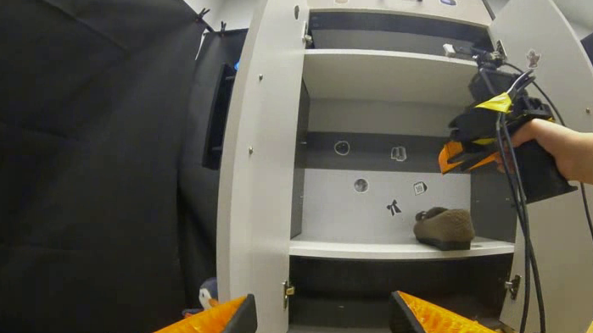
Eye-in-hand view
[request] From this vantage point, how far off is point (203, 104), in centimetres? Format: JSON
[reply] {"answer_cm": 99.2}
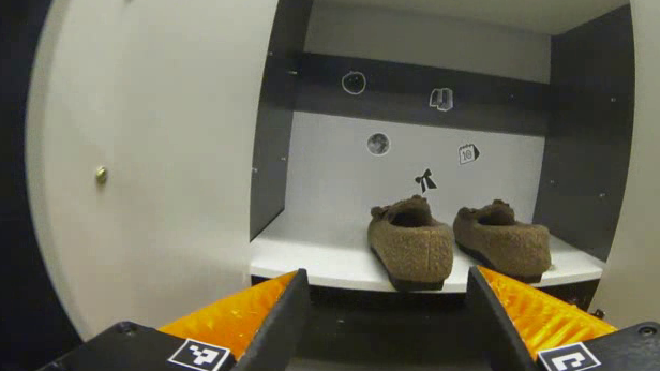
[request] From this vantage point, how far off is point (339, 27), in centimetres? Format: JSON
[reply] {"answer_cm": 55.2}
